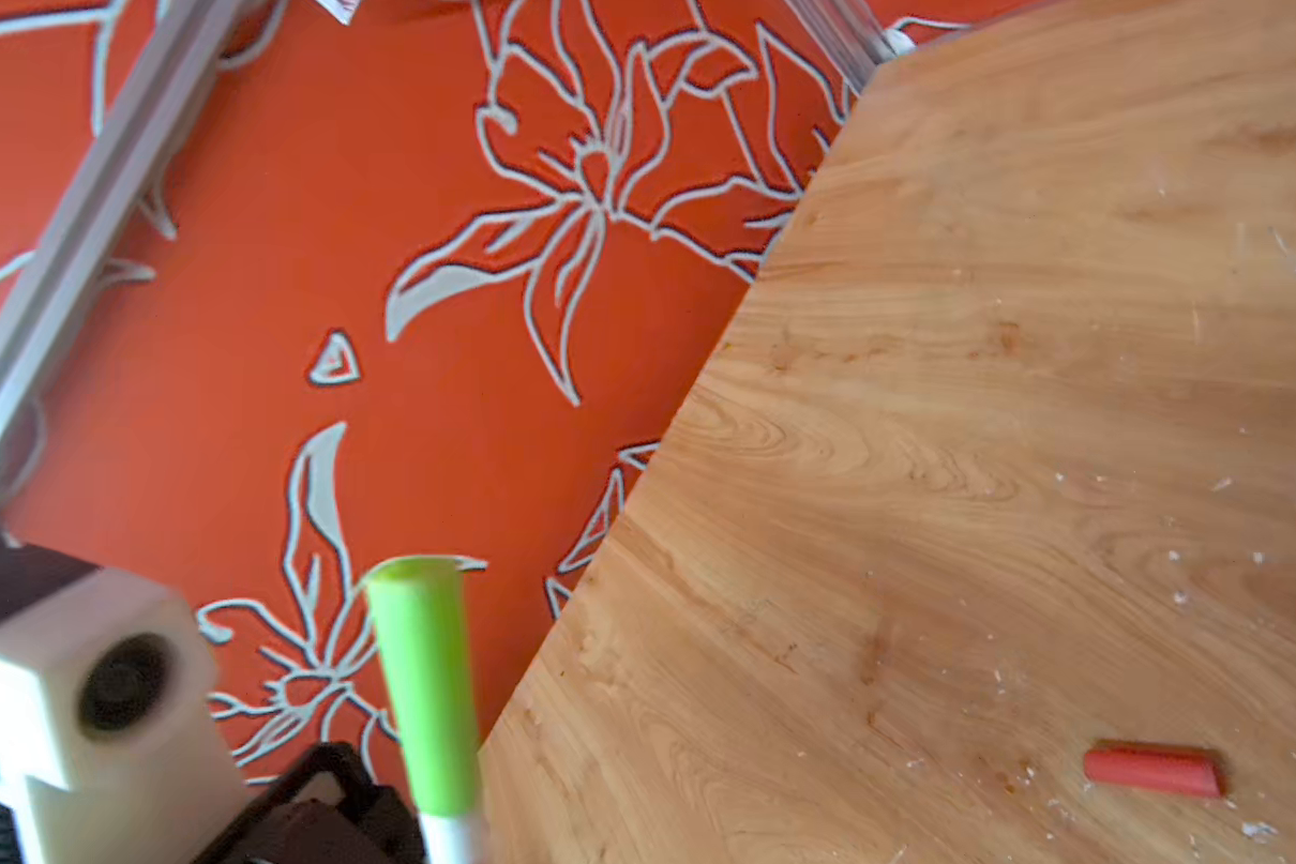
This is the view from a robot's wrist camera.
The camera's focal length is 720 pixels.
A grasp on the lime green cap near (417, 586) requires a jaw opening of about 1.2 cm.
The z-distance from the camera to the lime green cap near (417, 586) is 9.5 cm.
